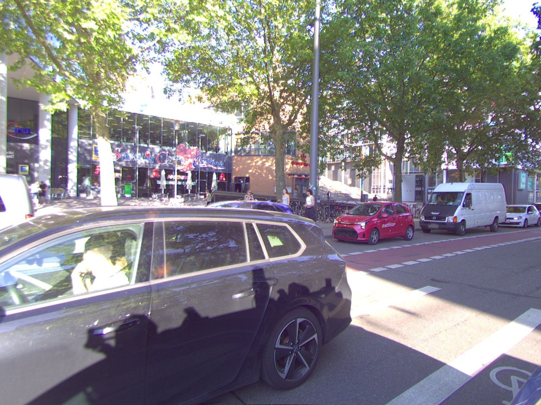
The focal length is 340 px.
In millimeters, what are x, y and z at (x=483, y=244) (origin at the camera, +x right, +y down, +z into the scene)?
(7369, 1390, 11365)

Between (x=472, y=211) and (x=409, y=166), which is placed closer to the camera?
(x=472, y=211)

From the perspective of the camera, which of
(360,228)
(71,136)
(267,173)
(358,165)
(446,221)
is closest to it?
(360,228)

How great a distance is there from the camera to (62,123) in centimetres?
3520

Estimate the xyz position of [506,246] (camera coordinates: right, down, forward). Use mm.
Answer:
(7874, 1403, 10949)

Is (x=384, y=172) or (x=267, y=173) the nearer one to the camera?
(x=267, y=173)

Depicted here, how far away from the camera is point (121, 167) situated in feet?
139

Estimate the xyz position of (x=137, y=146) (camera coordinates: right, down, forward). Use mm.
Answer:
(-15091, -6097, 38489)

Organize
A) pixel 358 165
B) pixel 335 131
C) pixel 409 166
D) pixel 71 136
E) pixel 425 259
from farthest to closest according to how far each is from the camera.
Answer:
pixel 409 166
pixel 71 136
pixel 358 165
pixel 335 131
pixel 425 259

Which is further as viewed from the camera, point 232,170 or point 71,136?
point 232,170

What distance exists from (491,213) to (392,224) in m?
8.44

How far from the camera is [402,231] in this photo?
1261 centimetres

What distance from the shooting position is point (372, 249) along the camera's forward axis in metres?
10.1

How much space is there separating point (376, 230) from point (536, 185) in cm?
6359

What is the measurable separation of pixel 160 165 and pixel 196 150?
500 cm

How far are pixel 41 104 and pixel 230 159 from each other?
35667 mm

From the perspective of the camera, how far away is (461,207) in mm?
15038

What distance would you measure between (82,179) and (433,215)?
114 ft

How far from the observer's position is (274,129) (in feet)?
61.4

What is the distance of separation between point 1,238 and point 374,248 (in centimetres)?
975

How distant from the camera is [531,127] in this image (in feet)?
86.2

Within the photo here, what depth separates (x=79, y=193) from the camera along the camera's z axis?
36.0m

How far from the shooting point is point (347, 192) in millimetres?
65576
